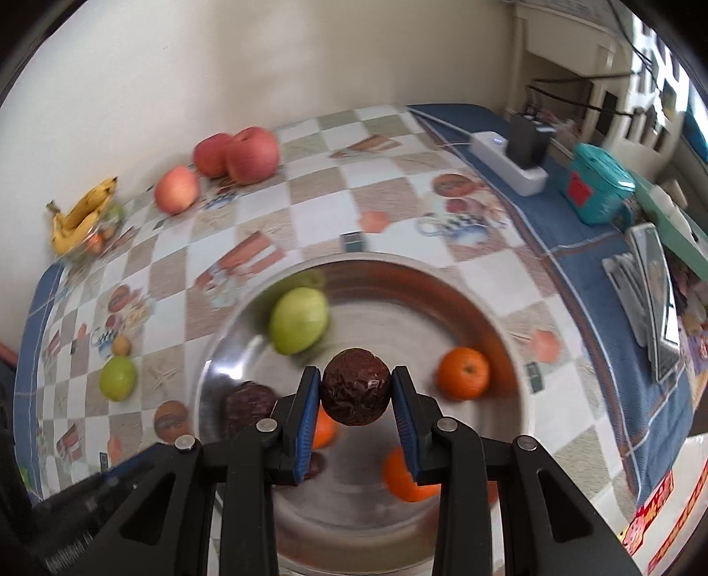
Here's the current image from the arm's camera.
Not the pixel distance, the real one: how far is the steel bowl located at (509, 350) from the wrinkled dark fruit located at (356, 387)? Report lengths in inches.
Approx. 4.3in.
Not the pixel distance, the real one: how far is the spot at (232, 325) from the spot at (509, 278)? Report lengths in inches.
Approx. 9.2in.
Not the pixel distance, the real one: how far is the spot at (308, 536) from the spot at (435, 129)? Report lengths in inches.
Approx. 19.7in.
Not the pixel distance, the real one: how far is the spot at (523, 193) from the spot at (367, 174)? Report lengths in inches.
Approx. 7.5in.
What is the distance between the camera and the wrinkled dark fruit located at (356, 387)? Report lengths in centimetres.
Approx. 11.0cm.
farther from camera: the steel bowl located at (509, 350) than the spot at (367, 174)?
No.
